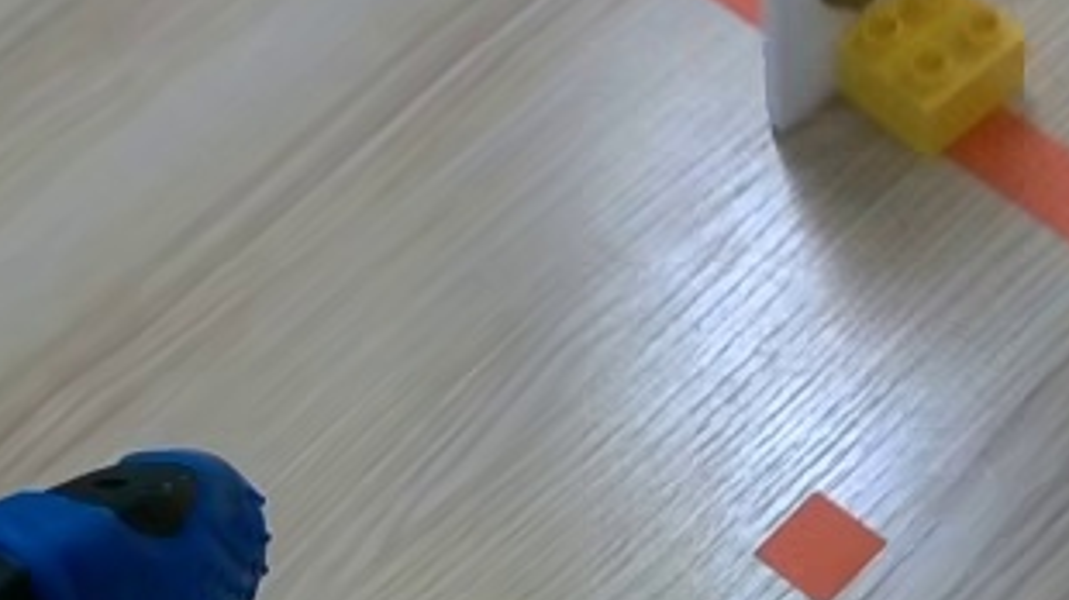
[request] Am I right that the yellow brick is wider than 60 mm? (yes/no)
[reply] no
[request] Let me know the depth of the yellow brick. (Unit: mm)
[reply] about 316 mm
